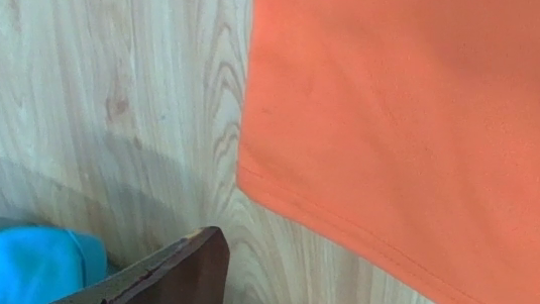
Query: distance camera the spot at pixel (472, 172)
A rough figure will do.
Result: 23 cm
Query: Which of the spot at pixel (278, 3) and the spot at pixel (59, 53) is at the greater distance from the camera?
Result: the spot at pixel (59, 53)
Query: am i right that the spot at pixel (18, 88) is further from camera than the spot at pixel (286, 100)
Result: yes
Query: How far is the spot at pixel (30, 196) from where the picture was taken? A rough figure will do.
Result: 49 cm
Query: The spot at pixel (107, 205): less than 100 cm from camera?
Result: yes
